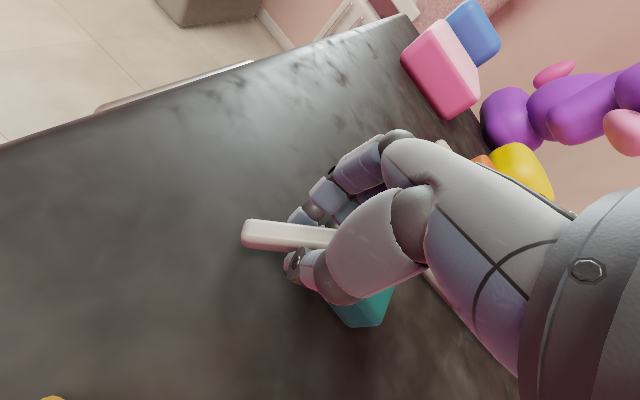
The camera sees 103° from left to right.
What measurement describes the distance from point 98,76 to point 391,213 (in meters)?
1.301

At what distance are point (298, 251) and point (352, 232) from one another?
55 mm

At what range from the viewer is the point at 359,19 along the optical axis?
1368 mm

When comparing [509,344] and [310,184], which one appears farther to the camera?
[310,184]

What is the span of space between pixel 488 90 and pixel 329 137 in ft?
5.451

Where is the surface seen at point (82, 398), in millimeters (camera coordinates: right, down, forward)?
(-81, 68, 87)

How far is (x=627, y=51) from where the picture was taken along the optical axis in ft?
3.851

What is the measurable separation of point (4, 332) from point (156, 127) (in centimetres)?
10.1

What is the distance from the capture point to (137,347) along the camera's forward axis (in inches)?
3.96

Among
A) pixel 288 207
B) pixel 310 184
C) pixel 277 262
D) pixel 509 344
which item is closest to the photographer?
pixel 509 344

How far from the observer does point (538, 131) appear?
61.1 centimetres

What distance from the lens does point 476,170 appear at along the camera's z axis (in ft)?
0.223

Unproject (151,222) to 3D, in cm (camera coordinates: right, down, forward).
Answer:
(-7.9, 1.1, 12.0)

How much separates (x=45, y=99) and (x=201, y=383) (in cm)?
116.3

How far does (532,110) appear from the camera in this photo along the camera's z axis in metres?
0.602

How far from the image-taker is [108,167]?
0.118 meters

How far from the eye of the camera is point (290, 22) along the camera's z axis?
1.699m

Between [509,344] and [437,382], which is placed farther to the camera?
[437,382]

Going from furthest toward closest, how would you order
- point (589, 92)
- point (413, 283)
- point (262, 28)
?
point (262, 28)
point (589, 92)
point (413, 283)

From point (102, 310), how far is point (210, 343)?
0.045 meters

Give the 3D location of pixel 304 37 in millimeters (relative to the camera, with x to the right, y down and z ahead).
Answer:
(-104, -1091, 1717)

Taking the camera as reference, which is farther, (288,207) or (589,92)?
(589,92)

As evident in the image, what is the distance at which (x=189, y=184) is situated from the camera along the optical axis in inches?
5.47
